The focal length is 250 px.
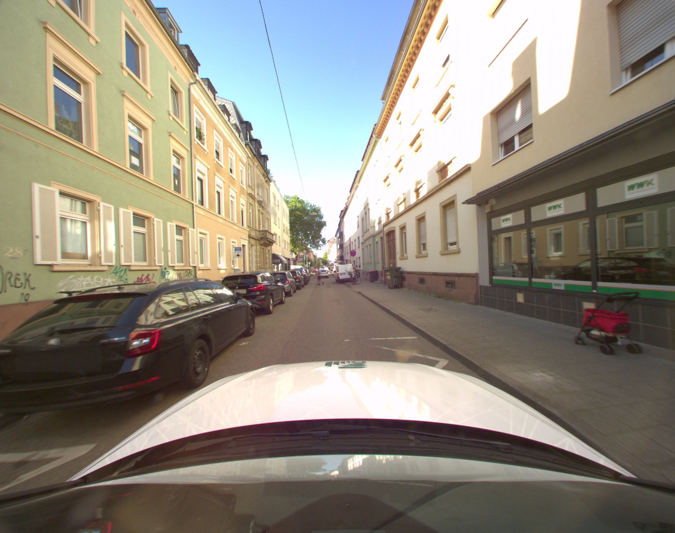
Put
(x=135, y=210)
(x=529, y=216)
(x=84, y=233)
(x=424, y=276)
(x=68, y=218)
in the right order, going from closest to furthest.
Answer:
(x=529, y=216) < (x=68, y=218) < (x=84, y=233) < (x=135, y=210) < (x=424, y=276)

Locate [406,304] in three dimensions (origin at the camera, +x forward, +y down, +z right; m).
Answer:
(9.40, 1.45, 2.39)

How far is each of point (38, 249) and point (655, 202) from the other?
1198 cm

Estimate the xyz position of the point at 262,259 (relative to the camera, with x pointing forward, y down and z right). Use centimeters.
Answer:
(2676, -62, -846)

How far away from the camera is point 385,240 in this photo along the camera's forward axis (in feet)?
65.3

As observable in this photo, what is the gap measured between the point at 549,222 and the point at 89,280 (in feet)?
39.1

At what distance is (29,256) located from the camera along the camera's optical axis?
5.71m

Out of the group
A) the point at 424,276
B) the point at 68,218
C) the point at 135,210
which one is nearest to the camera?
the point at 68,218

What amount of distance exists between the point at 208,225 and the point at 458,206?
1328cm

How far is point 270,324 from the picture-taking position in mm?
7293

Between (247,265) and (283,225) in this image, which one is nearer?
(247,265)

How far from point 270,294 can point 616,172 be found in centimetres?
941

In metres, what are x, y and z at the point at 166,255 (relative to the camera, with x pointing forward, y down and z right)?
(10.68, -0.40, -7.46)

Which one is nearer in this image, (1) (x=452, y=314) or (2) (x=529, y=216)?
(2) (x=529, y=216)

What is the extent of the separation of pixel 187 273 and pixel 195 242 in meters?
1.65

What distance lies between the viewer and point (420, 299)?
33.7 ft

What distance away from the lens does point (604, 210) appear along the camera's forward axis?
14.7ft

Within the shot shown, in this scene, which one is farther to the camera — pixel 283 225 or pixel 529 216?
pixel 283 225

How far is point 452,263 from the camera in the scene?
9.78 metres

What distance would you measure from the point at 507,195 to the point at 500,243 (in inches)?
58.5

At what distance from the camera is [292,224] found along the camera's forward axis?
6549 centimetres

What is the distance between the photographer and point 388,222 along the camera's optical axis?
60.3ft

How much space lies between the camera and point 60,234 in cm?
634
